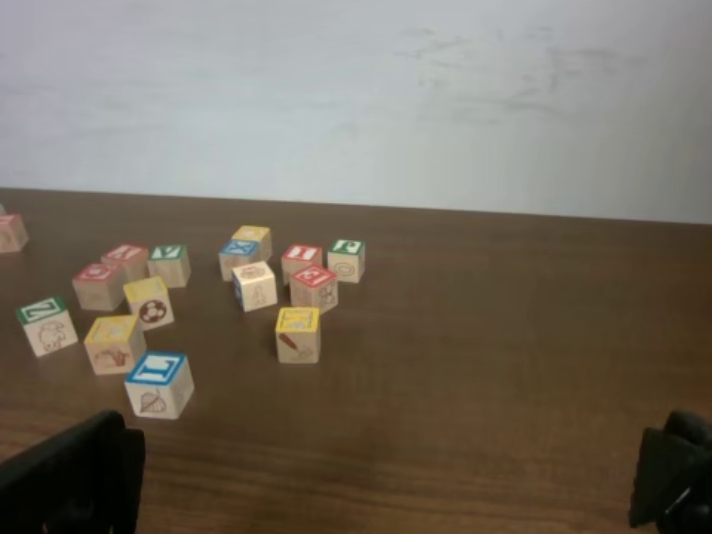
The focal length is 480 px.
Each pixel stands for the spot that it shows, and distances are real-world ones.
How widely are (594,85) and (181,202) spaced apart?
523 millimetres

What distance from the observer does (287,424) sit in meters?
0.32

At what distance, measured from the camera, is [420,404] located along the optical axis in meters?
0.33

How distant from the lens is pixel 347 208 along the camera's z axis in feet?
2.06

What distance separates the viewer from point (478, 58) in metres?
0.53

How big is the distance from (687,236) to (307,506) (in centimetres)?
54.9

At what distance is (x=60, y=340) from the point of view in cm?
38.0

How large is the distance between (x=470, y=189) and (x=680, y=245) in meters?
0.25

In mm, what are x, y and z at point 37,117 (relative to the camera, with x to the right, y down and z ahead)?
(-414, -194, 628)

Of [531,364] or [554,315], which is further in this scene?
[554,315]

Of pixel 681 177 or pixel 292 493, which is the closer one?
pixel 292 493

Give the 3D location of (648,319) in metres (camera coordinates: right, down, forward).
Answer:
(0.260, 0.047, 0.419)

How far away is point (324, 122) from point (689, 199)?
46.1 centimetres

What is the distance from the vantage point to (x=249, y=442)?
0.30 meters

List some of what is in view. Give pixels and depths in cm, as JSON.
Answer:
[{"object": "blue-topped block", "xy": [157, 381], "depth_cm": 30.7}]

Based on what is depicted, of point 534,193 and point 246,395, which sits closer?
point 246,395

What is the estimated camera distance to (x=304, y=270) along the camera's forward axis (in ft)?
1.40

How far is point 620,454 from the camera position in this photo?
29.5 cm
